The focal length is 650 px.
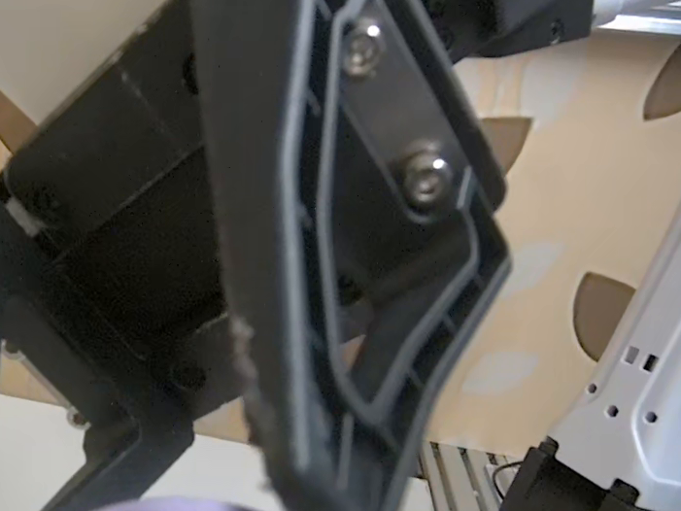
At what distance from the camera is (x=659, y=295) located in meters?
0.400

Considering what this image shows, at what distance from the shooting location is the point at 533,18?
0.260 metres

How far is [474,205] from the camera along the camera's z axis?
0.130 meters

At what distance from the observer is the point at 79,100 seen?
0.402 feet

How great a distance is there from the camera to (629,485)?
386 millimetres

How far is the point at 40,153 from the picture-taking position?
127 millimetres

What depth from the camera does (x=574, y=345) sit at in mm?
733

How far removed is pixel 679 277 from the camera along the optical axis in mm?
394

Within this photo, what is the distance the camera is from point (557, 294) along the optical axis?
0.724 metres
